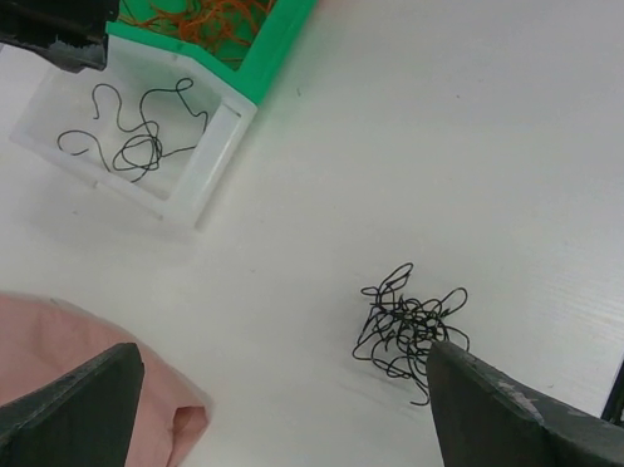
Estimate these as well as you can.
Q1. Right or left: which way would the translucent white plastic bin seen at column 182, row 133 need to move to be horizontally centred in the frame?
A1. right

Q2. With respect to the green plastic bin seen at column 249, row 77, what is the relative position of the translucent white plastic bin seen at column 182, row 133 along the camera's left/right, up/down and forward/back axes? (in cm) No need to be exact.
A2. 7 left / 3 down / 6 forward

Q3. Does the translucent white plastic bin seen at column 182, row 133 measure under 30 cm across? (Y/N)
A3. Y.

